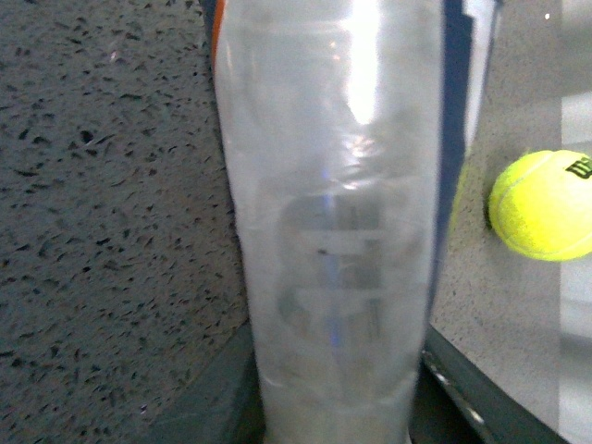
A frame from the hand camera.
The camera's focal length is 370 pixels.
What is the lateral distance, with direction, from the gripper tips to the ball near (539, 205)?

right: 12.1 cm

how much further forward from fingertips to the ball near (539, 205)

9.8 cm

